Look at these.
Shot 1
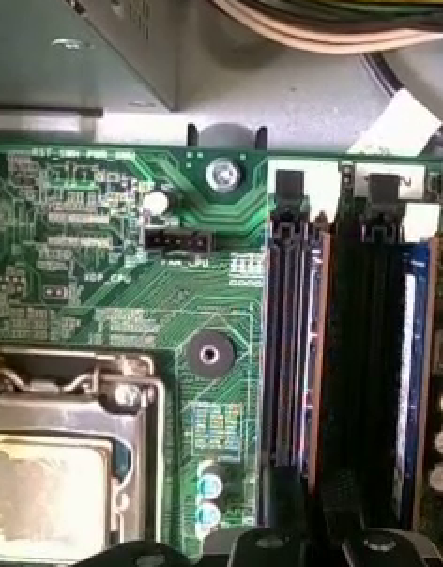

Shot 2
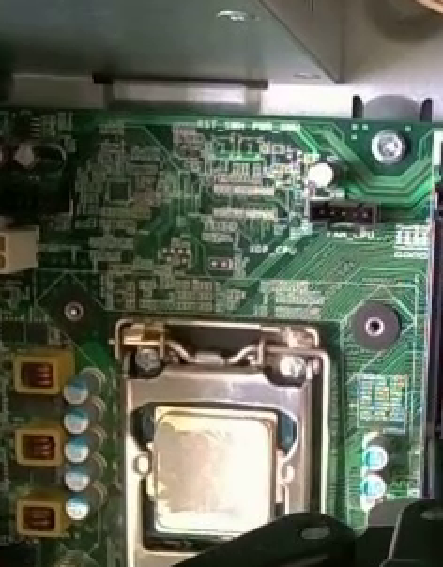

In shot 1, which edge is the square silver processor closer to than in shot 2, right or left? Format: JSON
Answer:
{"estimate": "left"}
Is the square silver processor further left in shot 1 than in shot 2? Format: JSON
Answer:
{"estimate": "yes"}
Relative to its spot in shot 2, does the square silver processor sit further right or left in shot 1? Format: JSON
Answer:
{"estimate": "left"}
